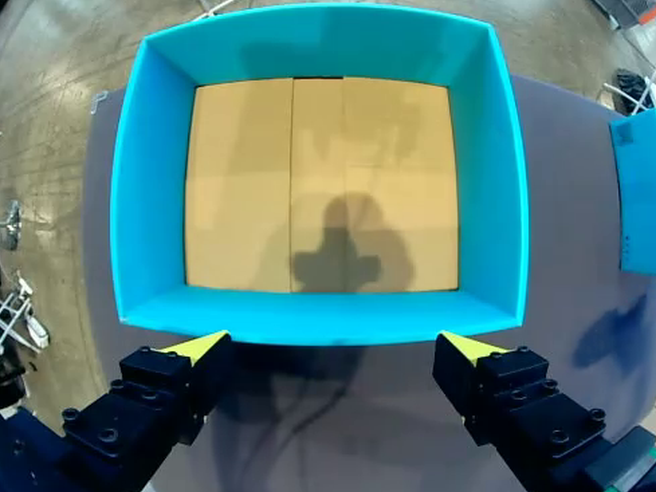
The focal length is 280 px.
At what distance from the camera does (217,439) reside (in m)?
0.366

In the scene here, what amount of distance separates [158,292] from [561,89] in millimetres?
702

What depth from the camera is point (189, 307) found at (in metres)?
0.258

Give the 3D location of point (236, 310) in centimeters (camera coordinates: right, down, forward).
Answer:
(-8.9, 6.4, 26.3)

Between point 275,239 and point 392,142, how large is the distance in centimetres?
18.6

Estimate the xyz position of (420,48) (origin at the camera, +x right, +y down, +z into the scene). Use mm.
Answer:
(102, -216, 246)

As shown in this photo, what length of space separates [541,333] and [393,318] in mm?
310

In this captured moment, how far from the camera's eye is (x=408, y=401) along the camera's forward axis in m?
0.354

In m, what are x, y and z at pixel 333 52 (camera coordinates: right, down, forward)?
(0.005, -0.219, 0.269)

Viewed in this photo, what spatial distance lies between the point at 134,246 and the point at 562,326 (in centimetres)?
61.3

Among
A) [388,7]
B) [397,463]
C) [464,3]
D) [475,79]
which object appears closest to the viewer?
[388,7]

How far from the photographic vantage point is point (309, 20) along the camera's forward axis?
213mm

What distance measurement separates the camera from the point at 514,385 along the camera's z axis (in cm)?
6.0

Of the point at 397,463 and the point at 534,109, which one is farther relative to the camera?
the point at 397,463

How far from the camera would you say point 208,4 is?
3.216 ft

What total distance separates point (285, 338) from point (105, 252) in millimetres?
360

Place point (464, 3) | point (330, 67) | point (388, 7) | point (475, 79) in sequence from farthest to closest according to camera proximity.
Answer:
point (464, 3) → point (330, 67) → point (475, 79) → point (388, 7)

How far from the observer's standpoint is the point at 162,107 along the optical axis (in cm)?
26.2

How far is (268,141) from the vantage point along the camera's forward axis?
33.1 centimetres

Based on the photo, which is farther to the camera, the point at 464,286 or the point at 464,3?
the point at 464,3

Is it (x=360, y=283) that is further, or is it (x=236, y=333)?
(x=360, y=283)

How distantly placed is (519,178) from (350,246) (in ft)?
0.667

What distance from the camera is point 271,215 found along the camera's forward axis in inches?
13.26
